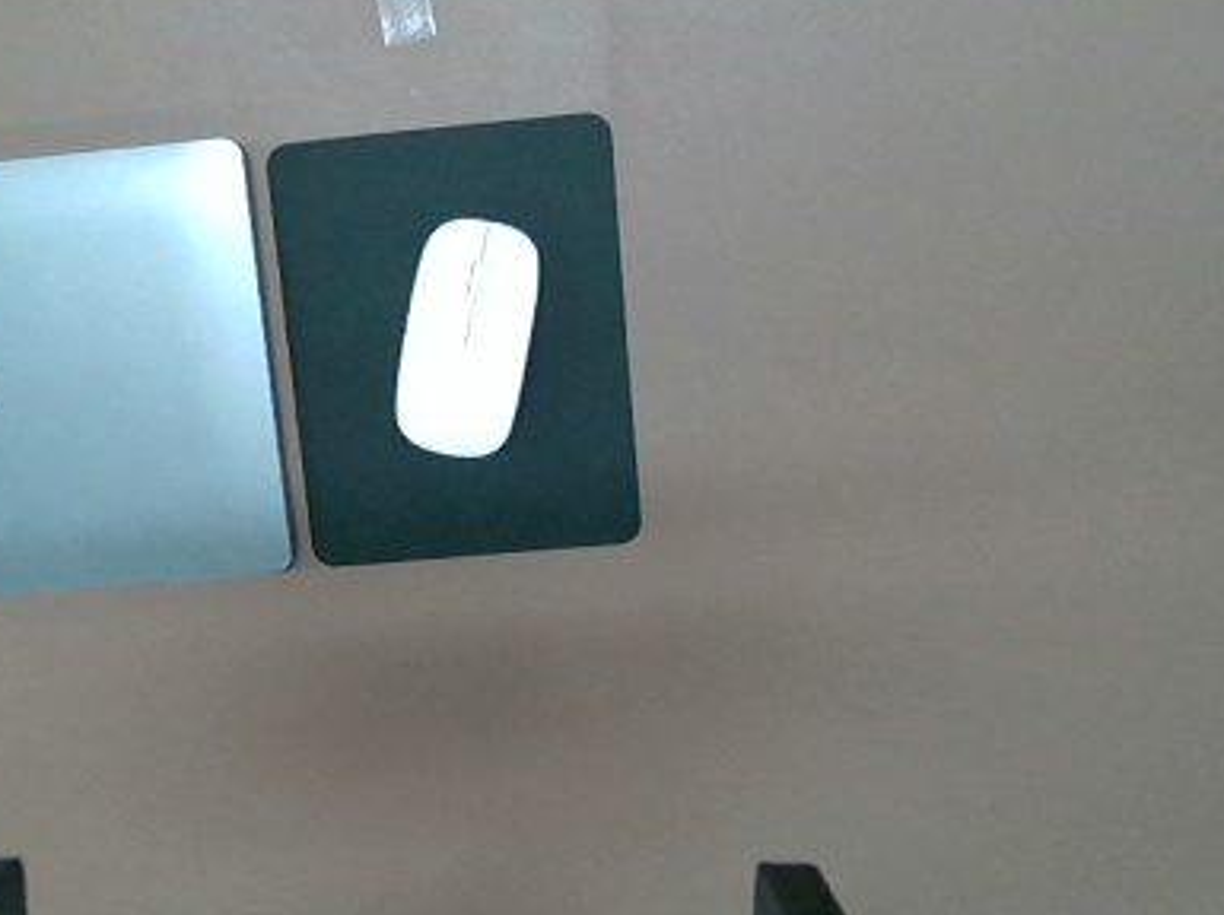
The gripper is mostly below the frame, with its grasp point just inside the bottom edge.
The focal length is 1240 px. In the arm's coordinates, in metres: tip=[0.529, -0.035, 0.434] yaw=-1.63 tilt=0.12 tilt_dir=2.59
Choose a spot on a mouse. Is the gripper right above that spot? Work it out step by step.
Mouse: at (465, 351)
Going straight down, the gripper lands at: (501, 380)
Gap right in the image ≈ -0.017 m
Gap up in the image ≈ 0.014 m
Image right, in the arm's axes = (cos(yaw), sin(yaw)) = (cos(-1.63), sin(-1.63)) = (-0.059, -0.998)
Image up, in the arm's axes = (-sin(yaw), cos(yaw)) = (0.998, -0.059)
Move = gap right · image right + gap up · image up = -0.017 · (-0.059, -0.998) + 0.014 · (0.998, -0.059) = (0.015, 0.016) m
Target = tip + move = (0.529, -0.035) + (0.015, 0.016) = (0.544, -0.019) m
Distance to move = √(0.015² + 0.016²) = 0.022 m
Lined up (within 0.02 m)? 0.022 ≥ 0.02, so no
